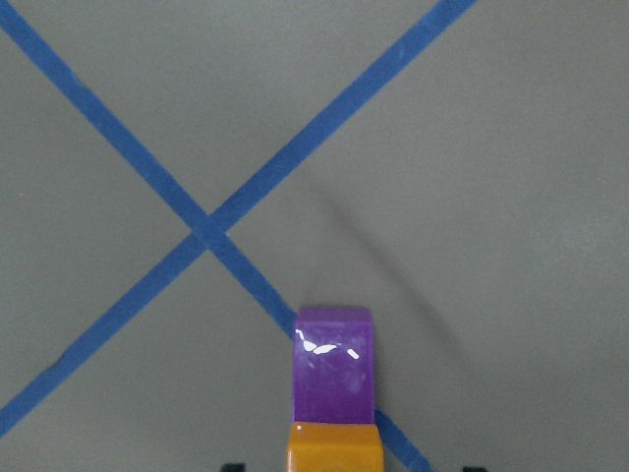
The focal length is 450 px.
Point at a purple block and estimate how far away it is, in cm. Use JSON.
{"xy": [332, 339], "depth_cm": 17.1}
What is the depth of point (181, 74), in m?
0.190
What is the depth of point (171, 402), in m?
0.206
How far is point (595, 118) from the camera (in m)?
0.181
